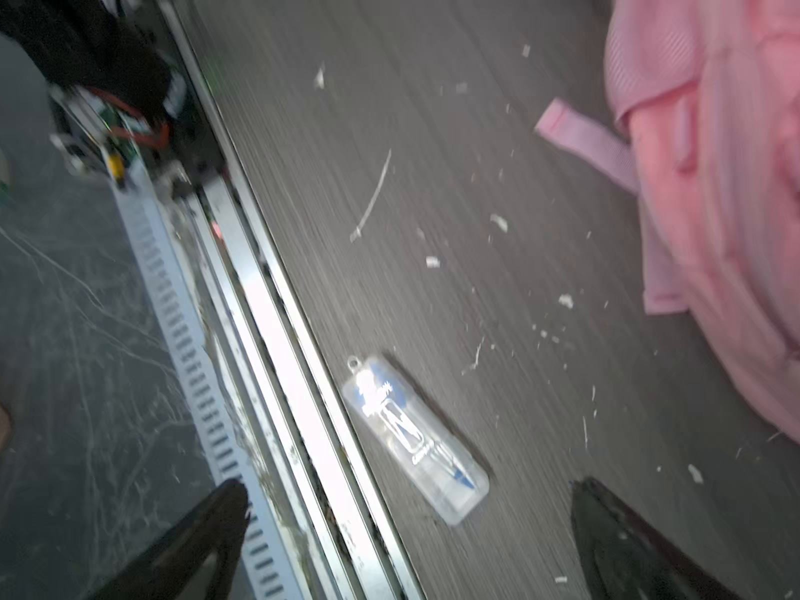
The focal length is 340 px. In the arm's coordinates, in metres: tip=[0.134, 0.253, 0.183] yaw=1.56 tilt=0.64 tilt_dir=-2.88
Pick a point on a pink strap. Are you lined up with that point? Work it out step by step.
Pink strap: pixel (567, 128)
Going straight down, the gripper lands at: (470, 408)
Error right in the image ≈ 0.077 m
Error up in the image ≈ 0.200 m
Image right, in the arm's axes = (cos(yaw), sin(yaw)) = (cos(1.56), sin(1.56)) = (0.011, 1.000)
Image up, in the arm's axes = (-sin(yaw), cos(yaw)) = (-1.000, 0.011)
Move = error right × image right + error up × image up = 0.077 × (0.011, 1.000) + 0.200 × (-1.000, 0.011) = (-0.199, 0.079) m
Goal = tip + move = (0.134, 0.253) + (-0.199, 0.079) = (-0.065, 0.332) m
Length of the move = √((-0.199)² + 0.079²) = 0.214 m
Lined up (within 0.02 m)? 0.214 ≥ 0.02, so no
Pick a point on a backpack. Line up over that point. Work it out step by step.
Backpack: pixel (760, 94)
Going straight down, the gripper lands at: (470, 408)
Error right in the image ≈ 0.155 m
Error up in the image ≈ 0.165 m
Image right, in the arm's axes = (cos(yaw), sin(yaw)) = (cos(1.56), sin(1.56)) = (0.011, 1.000)
Image up, in the arm's axes = (-sin(yaw), cos(yaw)) = (-1.000, 0.011)
Move = error right × image right + error up × image up = 0.155 × (0.011, 1.000) + 0.165 × (-1.000, 0.011) = (-0.163, 0.157) m
Goal = tip + move = (0.134, 0.253) + (-0.163, 0.157) = (-0.029, 0.410) m
Length of the move = √((-0.163)² + 0.157²) = 0.226 m
Already lined up (within 0.02 m)? 0.226 ≥ 0.02, so no
